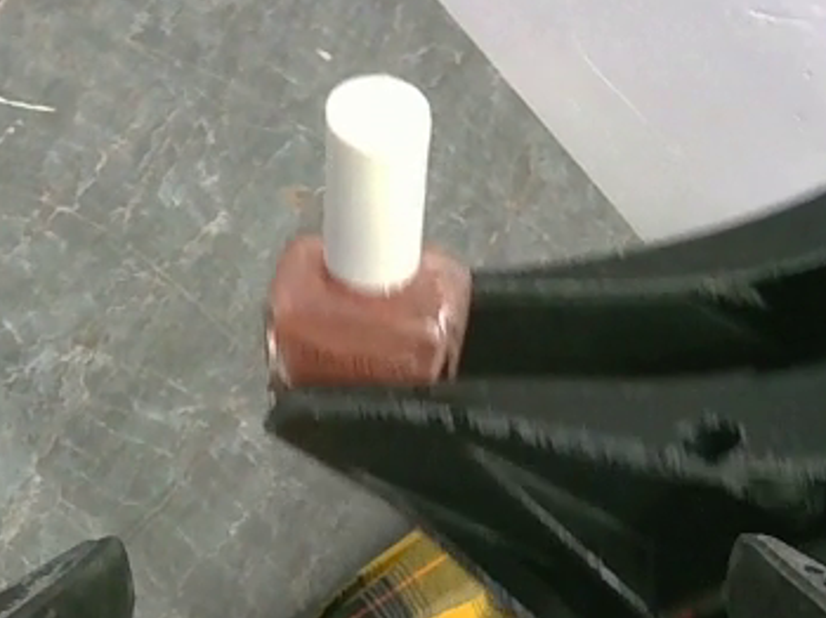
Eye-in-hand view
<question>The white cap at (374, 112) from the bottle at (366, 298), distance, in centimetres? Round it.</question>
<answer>3</answer>
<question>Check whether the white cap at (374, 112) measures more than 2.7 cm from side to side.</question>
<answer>no</answer>
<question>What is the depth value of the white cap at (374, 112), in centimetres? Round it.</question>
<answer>15</answer>
